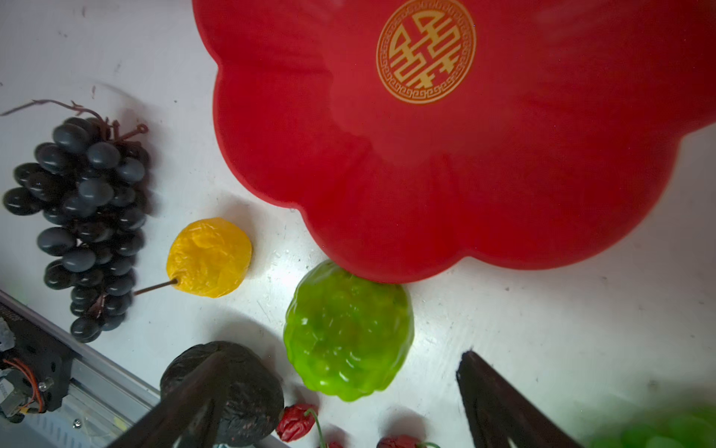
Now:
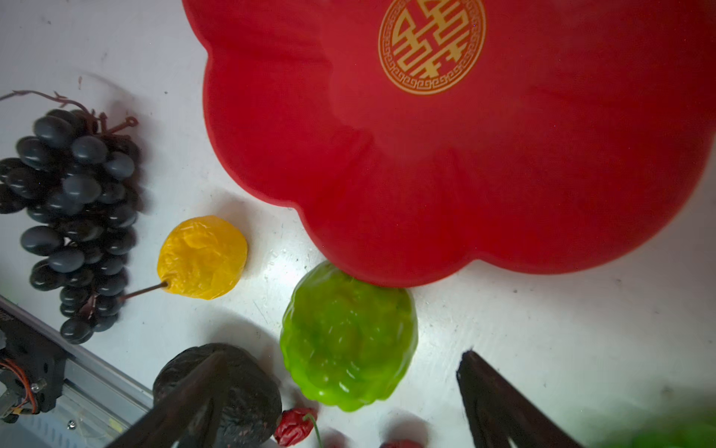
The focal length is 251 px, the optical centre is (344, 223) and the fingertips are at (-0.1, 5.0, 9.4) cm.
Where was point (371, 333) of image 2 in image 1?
[369, 326]
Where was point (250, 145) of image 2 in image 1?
[257, 150]
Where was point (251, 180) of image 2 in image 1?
[257, 183]
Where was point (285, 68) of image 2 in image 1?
[290, 79]
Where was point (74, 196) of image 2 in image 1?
[88, 199]
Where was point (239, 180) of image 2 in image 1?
[246, 183]
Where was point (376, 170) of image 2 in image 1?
[374, 173]
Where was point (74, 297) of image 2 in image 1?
[84, 296]
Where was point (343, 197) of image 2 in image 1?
[343, 200]
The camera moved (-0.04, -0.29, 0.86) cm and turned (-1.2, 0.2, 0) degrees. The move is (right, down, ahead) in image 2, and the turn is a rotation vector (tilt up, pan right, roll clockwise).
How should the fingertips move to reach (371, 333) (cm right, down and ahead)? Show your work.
In image 1: (369, 326)
Lens distortion: small
Corrected for the turn = (369, 326) rotated by (1.2, -0.2, 0) degrees = (368, 320)
Shift in y = 320 - 333 = -13 px
Pixels from centre = 320 - 223 = 97 px
Depth = (focal length * move down - pixels from centre * move ahead) / shift = (251 * (-0.29) - 97 * 0.86) / (-13) = (-72.79 - 83.42) / (-13) = -156.21 / (-13) = 12.0 cm
Right of the camera ≈ 1.3 cm
Down from the camera ≈ 4.9 cm
From the fingertips = (right, down, depth) - fingertips = (1.3, 4.9, 12.0) - (-0.1, 5.0, 9.4) = (1.4, -0.1, 2.6) cm
If I closed now, would that point be between the fingertips? no
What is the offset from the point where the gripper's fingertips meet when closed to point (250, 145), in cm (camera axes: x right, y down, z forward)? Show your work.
In image 1: (257, 150)
Lens distortion: small
Corrected for the turn = (257, 150) rotated by (1.2, -0.2, 0) degrees = (255, 144)
Shift in x = 255 - 250 = 5 px, too small to triangulate
Depth ≈ 13.9 cm
Right of the camera ≈ -5.2 cm
Down from the camera ≈ -4.1 cm
From the fingertips = (right, down, depth) - fingertips = (-5.2, -4.1, 13.9) - (-0.1, 5.0, 9.4) = (-5.1, -9.1, 4.5) cm
If I closed now, would that point be between the fingertips? no
